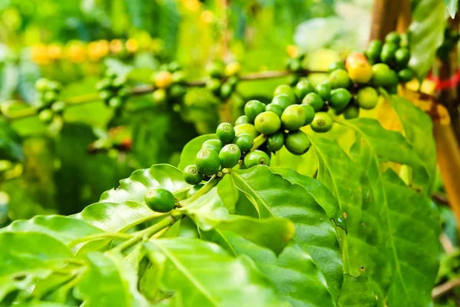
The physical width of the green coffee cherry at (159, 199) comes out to 0.4 in.
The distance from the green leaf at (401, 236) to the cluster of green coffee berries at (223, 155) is 4.5 in.
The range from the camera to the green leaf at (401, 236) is 14.2 in.
